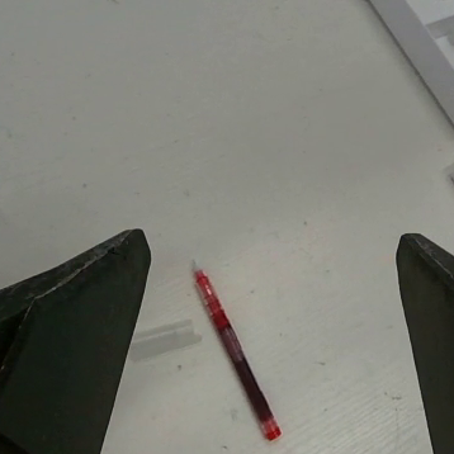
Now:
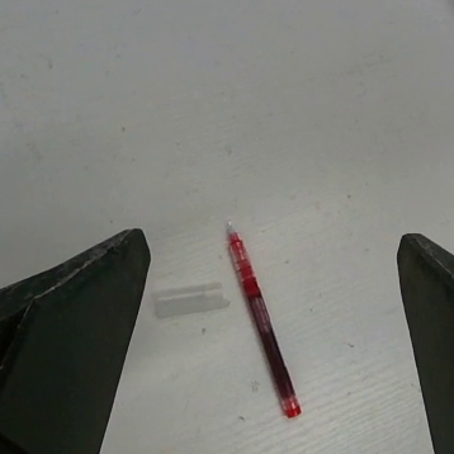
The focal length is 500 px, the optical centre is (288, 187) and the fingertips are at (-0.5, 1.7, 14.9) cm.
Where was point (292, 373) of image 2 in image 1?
[268, 397]
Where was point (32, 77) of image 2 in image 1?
out of view
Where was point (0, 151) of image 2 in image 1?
out of view
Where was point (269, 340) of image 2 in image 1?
[243, 368]
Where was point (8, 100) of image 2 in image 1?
out of view
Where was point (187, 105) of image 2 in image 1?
[143, 156]
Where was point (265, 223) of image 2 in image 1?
[228, 258]
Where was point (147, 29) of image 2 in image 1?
[99, 91]
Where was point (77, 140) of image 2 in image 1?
[42, 201]
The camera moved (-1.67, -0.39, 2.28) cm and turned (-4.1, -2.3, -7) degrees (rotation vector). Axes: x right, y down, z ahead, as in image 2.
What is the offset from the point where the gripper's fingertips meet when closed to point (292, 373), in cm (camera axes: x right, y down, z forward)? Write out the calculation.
Match in image 1: (268, 397)
Lens distortion: small
Corrected for the turn = (268, 397) rotated by (4.1, 2.3, 7) degrees = (266, 353)
Shift in x = 266 − 292 = -26 px
Pixels from centre = 266 − 288 = -22 px
Depth = (focal length × move right − pixels from centre × move ahead) / shift = (500 × (-1.67) − (-22) × 2.28) / (-26) = (-835 − (-50.16)) / (-26) = -784.84 / (-26) = 30.2 cm
Right of the camera = (x − centre x) × depth / focal length = (292 − 288) × 30.2 / 500 = 0.2 cm
Down from the camera = (y − centre y) × depth / focal length = (373 − 187) × 30.2 / 500 = 11.2 cm
From the fingertips = (right, down, depth) − fingertips = (0.2, 11.2, 30.2) − (-0.5, 1.7, 14.9) = (0.7, 9.5, 15.3) cm
Would the fingertips close on that exact spot? no
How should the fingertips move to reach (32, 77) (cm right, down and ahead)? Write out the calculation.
Match in image 1: out of view, so can't triangulate
Estimated depth ≈ 31.7 cm
Right of the camera ≈ -16.4 cm
Down from the camera ≈ -7.0 cm
From the fingertips = (right, down, depth) − fingertips = (-16.4, -7.0, 31.7) − (-0.5, 1.7, 14.9) = (-15.9, -8.7, 16.8) cm
Would the fingertips close on that exact spot? no
